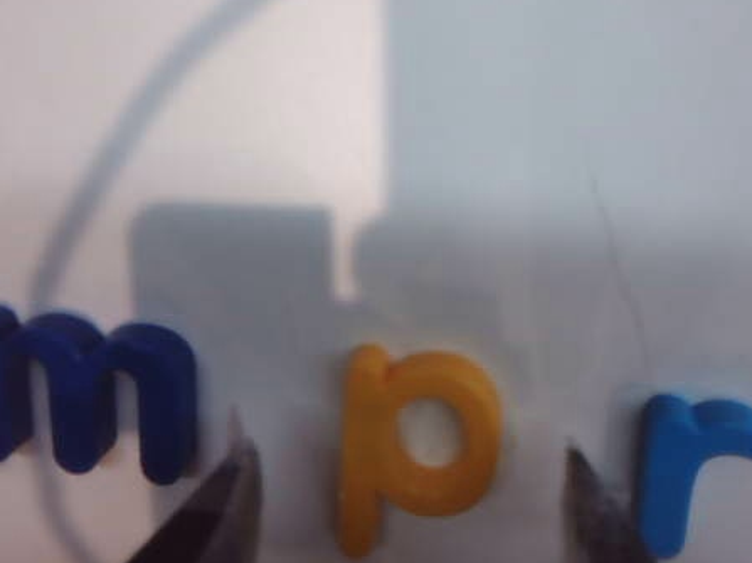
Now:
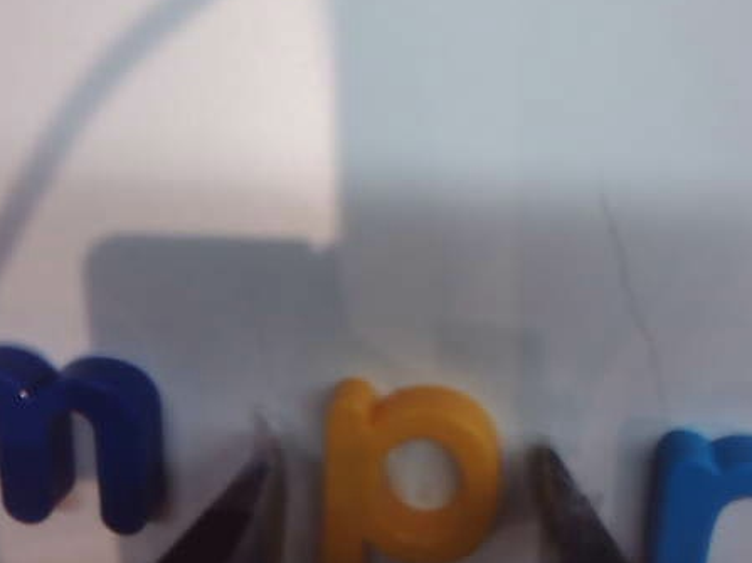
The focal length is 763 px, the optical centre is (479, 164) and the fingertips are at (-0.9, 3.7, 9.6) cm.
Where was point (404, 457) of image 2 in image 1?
[414, 415]
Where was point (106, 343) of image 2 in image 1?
[148, 311]
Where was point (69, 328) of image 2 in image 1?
[116, 297]
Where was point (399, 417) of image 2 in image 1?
[410, 378]
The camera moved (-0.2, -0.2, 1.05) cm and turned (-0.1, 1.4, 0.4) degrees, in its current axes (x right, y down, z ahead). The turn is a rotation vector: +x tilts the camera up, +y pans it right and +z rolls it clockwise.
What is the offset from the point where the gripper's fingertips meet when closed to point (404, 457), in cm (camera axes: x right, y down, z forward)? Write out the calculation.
Same point in image 1: (414, 415)
Lens distortion: small
Corrected for the turn = (414, 415) rotated by (0.1, -1.4, -0.4) degrees = (397, 415)
Parallax in y = 415 − 457 = -42 px
Pixels from centre = 415 − 164 = 251 px
Depth = (focal length × move down − pixels from centre × move ahead) / parallax = (763 × (-0.2) − 251 × 1.05) / (-42) = (-152.6 − 263.55) / (-42) = -416.15 / (-42) = 9.9 cm
Right of the camera = (x − centre x) × depth / focal length = (404 − 479) × 9.9 / 763 = -1.0 cm
Down from the camera = (y − centre y) × depth / focal length = (457 − 164) × 9.9 / 763 = 3.8 cm
Offset = (right, down, depth) − fingertips = (-1.0, 3.8, 9.9) − (-0.9, 3.7, 9.6) = (-0.1, 0.1, 0.3) cm
Would the fingertips close on that exact spot? yes
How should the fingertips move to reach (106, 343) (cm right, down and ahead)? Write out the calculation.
Same point in image 1: (148, 311)
Lens distortion: small
Corrected for the turn = (148, 311) rotated by (0.1, -1.4, -0.4) degrees = (127, 314)
Parallax in y = 314 − 343 = -29 px
Pixels from centre = 314 − 164 = 150 px
Depth = (focal length × move down − pixels from centre × move ahead) / parallax = (763 × (-0.2) − 150 × 1.05) / (-29) = (-152.6 − 157.5) / (-29) = -310.1 / (-29) = 10.7 cm
Right of the camera = (x − centre x) × depth / focal length = (106 − 479) × 10.7 / 763 = -5.2 cm
Down from the camera = (y − centre y) × depth / focal length = (343 − 164) × 10.7 / 763 = 2.5 cm
Offset = (right, down, depth) − fingertips = (-5.2, 2.5, 10.7) − (-0.9, 3.7, 9.6) = (-4.3, -1.2, 1.1) cm
Would the fingertips close on that exact spot? no
